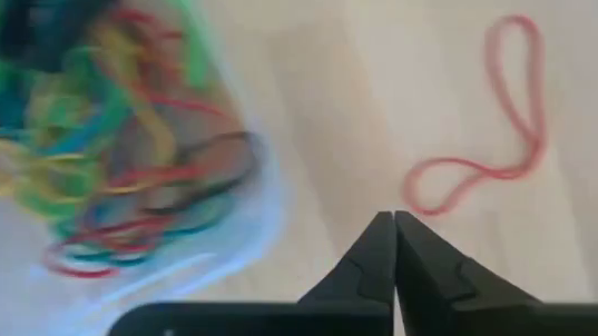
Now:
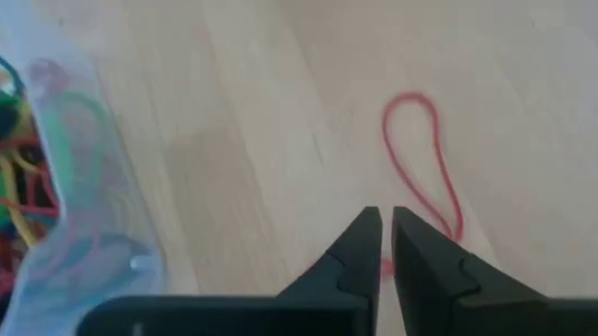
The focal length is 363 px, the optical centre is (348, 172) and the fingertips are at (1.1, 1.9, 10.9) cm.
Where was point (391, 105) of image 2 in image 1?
[497, 26]
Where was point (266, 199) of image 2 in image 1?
[378, 104]
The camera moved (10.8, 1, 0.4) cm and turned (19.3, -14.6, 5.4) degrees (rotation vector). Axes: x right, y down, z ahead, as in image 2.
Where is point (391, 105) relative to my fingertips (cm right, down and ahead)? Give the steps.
Same point in image 1: (497, 26)
Lens distortion: small
Without the rotation = (497, 26) rotated by (-19.3, 14.6, -5.4) degrees = (591, 127)
Disparity in x = 591 - 391 = 200 px
Pixels from centre = 591 - 348 = 243 px
Depth = (focal length * move right - pixels from centre * move ahead) / disparity = (363 * 10.8 - 243 * 0.4) / 200 = (3920.4 - 97.2) / 200 = 3823.2 / 200 = 19.1 cm
Right of the camera = (x - centre x) * depth / focal length = (391 - 348) * 19.1 / 363 = 2.3 cm
Down from the camera = (y - centre y) * depth / focal length = (105 - 172) * 19.1 / 363 = -3.5 cm
Offset = (right, down, depth) - fingertips = (2.3, -3.5, 19.1) - (1.1, 1.9, 10.9) = (1.2, -5.4, 8.2) cm
Is that point where the fingertips would close? no
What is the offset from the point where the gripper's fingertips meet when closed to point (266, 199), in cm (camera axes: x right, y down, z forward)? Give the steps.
Same point in image 1: (378, 104)
Lens distortion: small
Without the rotation = (378, 104) rotated by (-19.3, 14.6, -5.4) degrees = (474, 220)
Disparity in x = 474 - 266 = 208 px
Pixels from centre = 474 - 348 = 126 px
Depth = (focal length * move right - pixels from centre * move ahead) / disparity = (363 * 10.8 - 126 * 0.4) / 208 = (3920.4 - 50.4) / 208 = 3870 / 208 = 18.6 cm
Right of the camera = (x - centre x) * depth / focal length = (266 - 348) * 18.6 / 363 = -4.2 cm
Down from the camera = (y - centre y) * depth / focal length = (199 - 172) * 18.6 / 363 = 1.4 cm
Offset = (right, down, depth) - fingertips = (-4.2, 1.4, 18.6) - (1.1, 1.9, 10.9) = (-5.3, -0.5, 7.7) cm
Is that point where the fingertips would close? no
